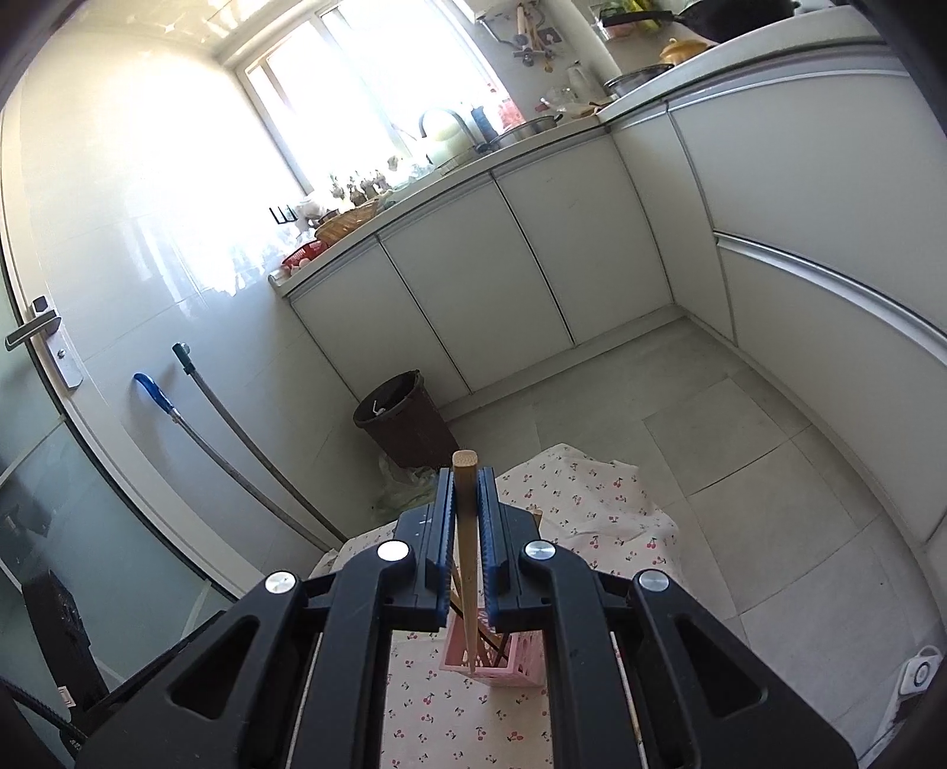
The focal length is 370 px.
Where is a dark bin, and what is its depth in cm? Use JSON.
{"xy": [409, 430], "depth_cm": 105.8}
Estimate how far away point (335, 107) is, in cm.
130.9
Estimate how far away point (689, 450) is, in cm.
73.2
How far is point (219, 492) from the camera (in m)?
0.63
